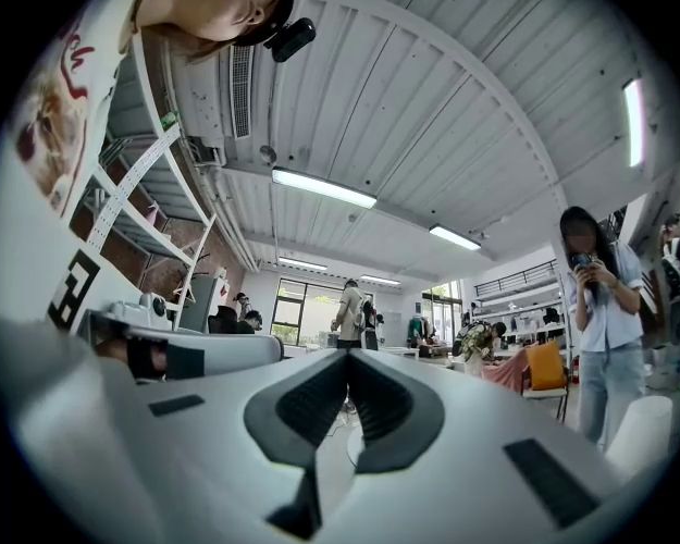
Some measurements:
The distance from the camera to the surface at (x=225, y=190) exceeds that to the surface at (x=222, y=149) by 0.89 m.
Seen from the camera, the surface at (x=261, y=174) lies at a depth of 1.80 m.
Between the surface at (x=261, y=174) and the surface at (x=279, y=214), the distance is 1.07 m.
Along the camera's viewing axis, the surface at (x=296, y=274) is 5.63 m out.
